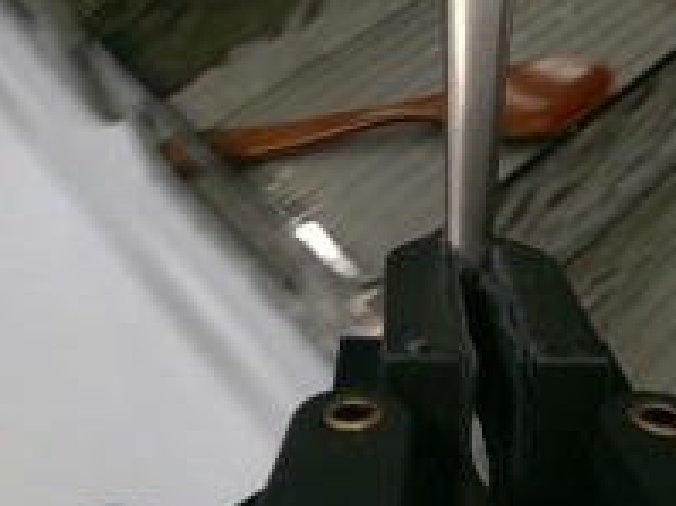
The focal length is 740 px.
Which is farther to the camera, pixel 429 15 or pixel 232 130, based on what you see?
pixel 429 15

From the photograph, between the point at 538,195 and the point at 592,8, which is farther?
the point at 592,8

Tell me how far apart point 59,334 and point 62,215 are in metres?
0.06

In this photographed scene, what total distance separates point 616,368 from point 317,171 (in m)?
0.23

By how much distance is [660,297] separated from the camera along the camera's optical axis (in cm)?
25.0

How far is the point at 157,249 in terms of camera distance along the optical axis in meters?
0.29

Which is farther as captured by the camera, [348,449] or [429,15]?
[429,15]

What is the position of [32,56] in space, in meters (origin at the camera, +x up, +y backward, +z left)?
(0.095, -0.363, 0.146)

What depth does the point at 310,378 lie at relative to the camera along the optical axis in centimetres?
24.7

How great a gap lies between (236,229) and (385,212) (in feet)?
0.21

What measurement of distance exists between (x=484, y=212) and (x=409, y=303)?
0.02m

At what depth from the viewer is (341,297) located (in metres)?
0.19

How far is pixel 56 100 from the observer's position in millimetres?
343

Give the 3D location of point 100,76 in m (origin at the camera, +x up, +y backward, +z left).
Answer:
(0.072, -0.308, 0.097)

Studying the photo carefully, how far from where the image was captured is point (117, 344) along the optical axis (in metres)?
0.26

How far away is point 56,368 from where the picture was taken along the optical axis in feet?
0.86

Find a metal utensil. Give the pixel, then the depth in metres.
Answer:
[484,22], 0.084 metres

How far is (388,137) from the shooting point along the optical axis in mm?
306
